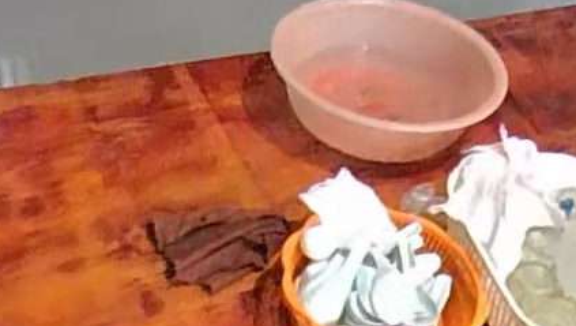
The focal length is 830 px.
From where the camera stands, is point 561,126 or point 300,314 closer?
point 300,314

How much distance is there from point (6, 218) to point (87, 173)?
128 millimetres

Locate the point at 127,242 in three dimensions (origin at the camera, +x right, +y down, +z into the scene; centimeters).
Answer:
(-19.4, 9.5, 99.4)

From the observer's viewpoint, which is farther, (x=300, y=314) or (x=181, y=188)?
(x=181, y=188)

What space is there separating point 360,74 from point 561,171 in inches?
15.56

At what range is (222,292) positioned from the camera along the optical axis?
37.49 inches

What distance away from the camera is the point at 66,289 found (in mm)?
946

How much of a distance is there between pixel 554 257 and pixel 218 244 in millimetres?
384

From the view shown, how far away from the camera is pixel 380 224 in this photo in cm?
95.9

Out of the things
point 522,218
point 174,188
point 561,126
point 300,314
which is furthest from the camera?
point 561,126

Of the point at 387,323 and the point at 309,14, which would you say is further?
the point at 309,14

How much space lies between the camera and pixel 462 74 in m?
1.281

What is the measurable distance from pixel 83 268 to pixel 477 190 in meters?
0.475

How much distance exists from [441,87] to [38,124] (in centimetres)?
60.7

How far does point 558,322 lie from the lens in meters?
0.926

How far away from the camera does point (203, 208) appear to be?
102.9cm

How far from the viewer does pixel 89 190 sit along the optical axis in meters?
1.072

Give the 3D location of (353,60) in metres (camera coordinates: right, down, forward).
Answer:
(0.103, -0.162, 1.336)

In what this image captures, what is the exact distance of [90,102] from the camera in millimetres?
1196

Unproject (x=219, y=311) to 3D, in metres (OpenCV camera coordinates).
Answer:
(-0.077, 0.168, 0.936)

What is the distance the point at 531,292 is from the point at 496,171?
155 mm

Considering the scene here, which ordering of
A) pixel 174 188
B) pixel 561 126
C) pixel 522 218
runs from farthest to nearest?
pixel 561 126 → pixel 174 188 → pixel 522 218

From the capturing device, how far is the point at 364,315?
2.877 feet
